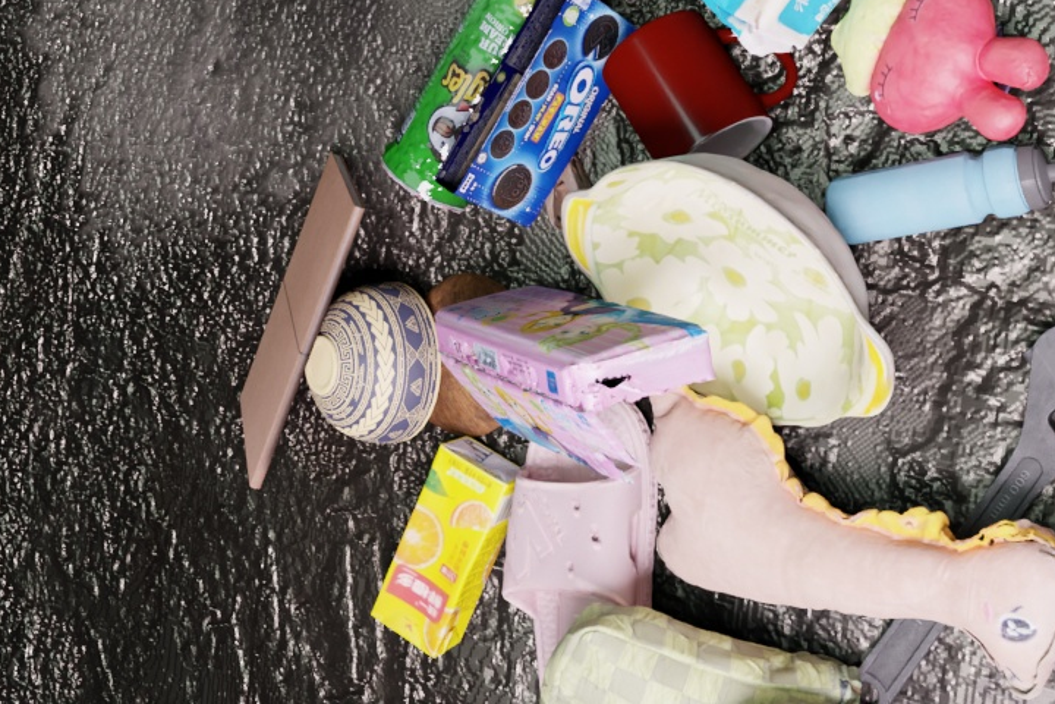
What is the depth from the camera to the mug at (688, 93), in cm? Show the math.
Opposite edges: (602, 75), (798, 75)
Actual span parallel to the image plane ≈ 11.9 cm
Span in the image = 798 - 602 = 196 px
Focal length ≈ 1340 px
Depth = focal length × actual span / span in the image = 1340 × 11.9 / 196 = 81.4 cm
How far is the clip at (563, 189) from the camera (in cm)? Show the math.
Opposite edges: (583, 164), (547, 216)
Actual span parallel to the image plane ≈ 4.1 cm
Span in the image = √((583 - 547)² + (216 - 164)²) = 63 px
Depth = focal length × actual span / span in the image = 1340 × 4.1 / 63 = 87.2 cm
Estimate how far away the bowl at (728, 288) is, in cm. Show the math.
Opposite edges: (621, 167), (878, 414)
Actual span parallel to the image plane ≈ 20.5 cm
Span in the image = √((878 - 621)² + (414 - 167)²) = 356 px
Depth = focal length × actual span / span in the image = 1340 × 20.5 / 356 = 77.2 cm
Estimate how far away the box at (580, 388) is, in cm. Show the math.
Opposite edges: (438, 311), (709, 380)
Actual span parallel to the image plane ≈ 16.5 cm
Span in the image = √((709 - 438)² + (380 - 311)²) = 280 px
Depth = focal length × actual span / span in the image = 1340 × 16.5 / 280 = 79.0 cm
